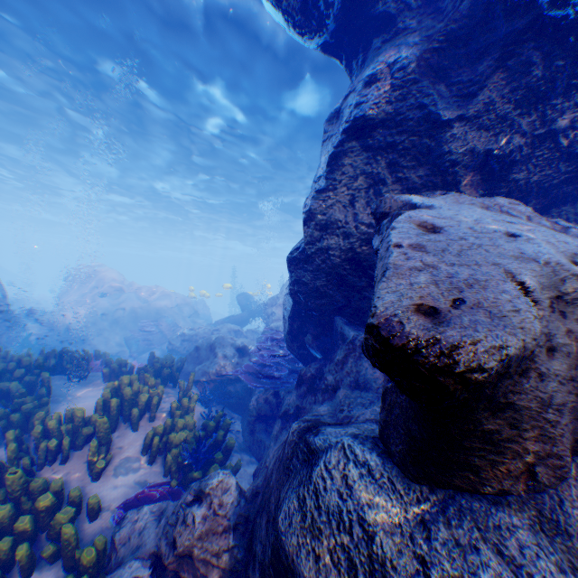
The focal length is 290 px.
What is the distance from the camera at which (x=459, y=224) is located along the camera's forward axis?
84.4 inches

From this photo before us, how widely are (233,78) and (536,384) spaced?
45.4 ft

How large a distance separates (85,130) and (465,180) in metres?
20.4

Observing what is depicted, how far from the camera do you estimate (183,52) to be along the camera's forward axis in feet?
34.5

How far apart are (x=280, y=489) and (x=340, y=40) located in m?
5.94

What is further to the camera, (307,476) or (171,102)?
(171,102)

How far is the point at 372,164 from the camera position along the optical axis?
403 centimetres

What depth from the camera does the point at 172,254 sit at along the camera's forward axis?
67438mm

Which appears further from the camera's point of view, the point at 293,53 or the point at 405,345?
the point at 293,53

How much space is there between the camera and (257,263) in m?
69.3

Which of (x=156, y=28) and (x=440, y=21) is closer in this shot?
(x=440, y=21)

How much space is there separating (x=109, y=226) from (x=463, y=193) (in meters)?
48.8

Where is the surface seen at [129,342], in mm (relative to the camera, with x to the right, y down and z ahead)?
(-8769, 2956, 15898)

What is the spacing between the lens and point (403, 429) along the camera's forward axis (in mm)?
1739

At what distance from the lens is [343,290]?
186 inches

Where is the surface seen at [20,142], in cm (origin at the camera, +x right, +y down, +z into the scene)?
(-1739, -950, 1870)

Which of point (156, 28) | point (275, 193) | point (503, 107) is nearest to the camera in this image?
point (503, 107)

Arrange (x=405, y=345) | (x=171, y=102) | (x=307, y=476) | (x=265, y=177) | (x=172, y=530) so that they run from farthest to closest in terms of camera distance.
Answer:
(x=265, y=177) > (x=171, y=102) > (x=172, y=530) > (x=307, y=476) > (x=405, y=345)

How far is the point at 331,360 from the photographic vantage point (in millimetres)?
4855

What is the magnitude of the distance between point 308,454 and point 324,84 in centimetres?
1313

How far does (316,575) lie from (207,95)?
606 inches

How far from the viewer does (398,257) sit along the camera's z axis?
1.54 meters

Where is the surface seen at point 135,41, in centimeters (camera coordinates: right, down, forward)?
(-547, -877, 1026)
